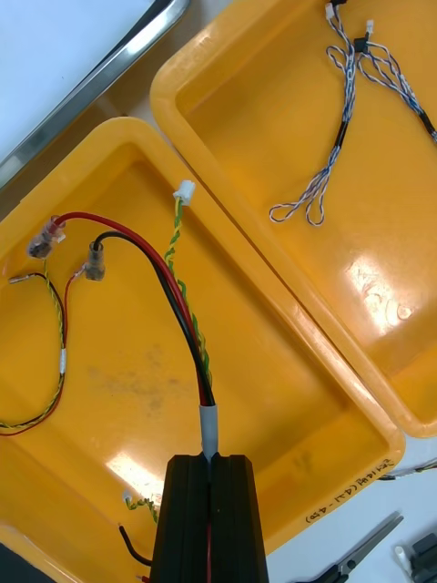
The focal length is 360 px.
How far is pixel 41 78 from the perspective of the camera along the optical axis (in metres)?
0.260

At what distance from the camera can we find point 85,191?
256 millimetres

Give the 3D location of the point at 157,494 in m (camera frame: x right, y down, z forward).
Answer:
(-0.054, 0.207, 0.364)

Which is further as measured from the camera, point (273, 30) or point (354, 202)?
point (354, 202)

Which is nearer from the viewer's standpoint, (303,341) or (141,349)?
(303,341)

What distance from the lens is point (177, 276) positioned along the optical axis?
0.305m

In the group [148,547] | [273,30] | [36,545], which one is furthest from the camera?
[148,547]

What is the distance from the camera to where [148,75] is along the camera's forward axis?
0.267 m

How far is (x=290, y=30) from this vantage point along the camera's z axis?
26.3 centimetres

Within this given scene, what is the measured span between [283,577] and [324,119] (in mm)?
471

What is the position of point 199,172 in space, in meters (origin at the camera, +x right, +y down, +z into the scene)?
(-0.007, -0.074, 0.225)

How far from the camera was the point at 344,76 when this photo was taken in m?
0.273

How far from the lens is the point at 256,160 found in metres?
0.286

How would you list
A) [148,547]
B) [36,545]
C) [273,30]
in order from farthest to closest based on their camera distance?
[148,547] > [36,545] > [273,30]

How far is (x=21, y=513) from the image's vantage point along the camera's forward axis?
0.986 ft

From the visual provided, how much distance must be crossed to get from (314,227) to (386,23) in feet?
0.517

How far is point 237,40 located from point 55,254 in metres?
0.203

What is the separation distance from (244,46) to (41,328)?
0.875 feet

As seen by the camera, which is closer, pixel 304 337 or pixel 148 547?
pixel 304 337

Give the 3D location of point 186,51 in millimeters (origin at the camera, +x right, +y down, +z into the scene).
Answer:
(-14, -139, 206)

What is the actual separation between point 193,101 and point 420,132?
185mm

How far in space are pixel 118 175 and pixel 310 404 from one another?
27.1 centimetres

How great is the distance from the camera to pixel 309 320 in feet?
0.842
